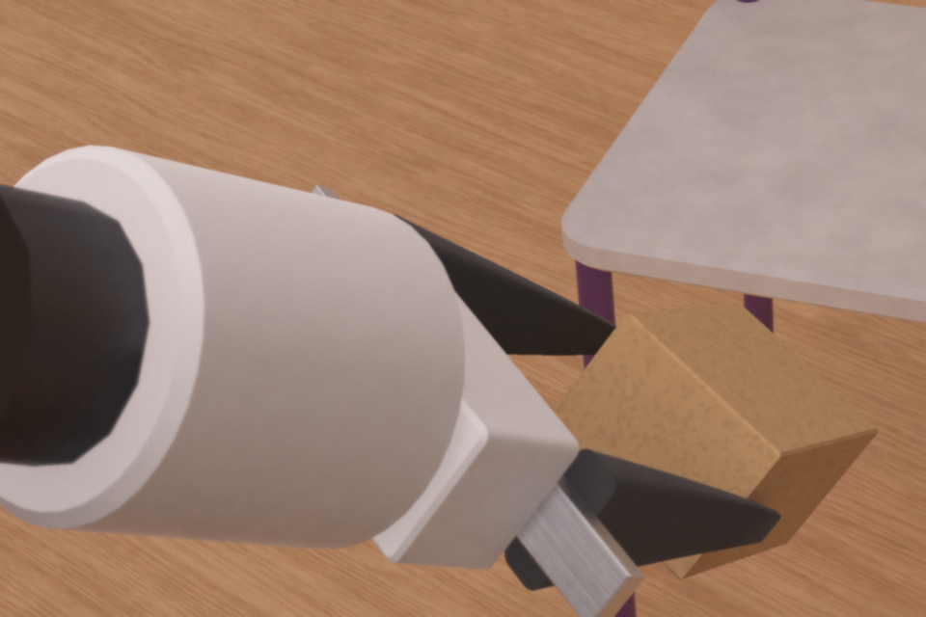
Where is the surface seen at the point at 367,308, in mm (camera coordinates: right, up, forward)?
(-19, 0, 490)

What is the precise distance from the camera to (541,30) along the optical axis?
10.194 feet

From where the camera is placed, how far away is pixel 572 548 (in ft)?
1.741

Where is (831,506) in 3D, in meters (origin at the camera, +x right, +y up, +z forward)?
(0.342, -0.184, 2.301)

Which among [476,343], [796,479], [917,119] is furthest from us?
[917,119]

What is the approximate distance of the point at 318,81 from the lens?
120.19 inches

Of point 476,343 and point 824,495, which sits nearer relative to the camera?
point 476,343

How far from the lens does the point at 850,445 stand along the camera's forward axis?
0.639 meters

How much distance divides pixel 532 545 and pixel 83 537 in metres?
1.875

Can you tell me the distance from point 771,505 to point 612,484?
0.100 m

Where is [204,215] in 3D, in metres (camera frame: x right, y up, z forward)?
(-0.049, 0.018, 0.466)

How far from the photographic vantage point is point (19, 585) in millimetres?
2317

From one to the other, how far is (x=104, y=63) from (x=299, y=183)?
1.388 ft

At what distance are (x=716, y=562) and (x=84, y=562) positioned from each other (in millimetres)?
1774

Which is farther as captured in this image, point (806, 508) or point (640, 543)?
point (806, 508)

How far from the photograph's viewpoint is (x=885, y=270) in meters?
1.802

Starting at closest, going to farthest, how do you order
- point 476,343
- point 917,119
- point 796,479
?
point 476,343, point 796,479, point 917,119

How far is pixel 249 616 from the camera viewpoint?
2.251 metres

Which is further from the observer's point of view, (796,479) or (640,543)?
(796,479)

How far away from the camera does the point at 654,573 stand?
2.248 metres

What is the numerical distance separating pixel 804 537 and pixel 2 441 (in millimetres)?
1870

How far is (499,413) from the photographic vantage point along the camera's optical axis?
520 millimetres

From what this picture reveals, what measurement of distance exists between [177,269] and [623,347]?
181mm
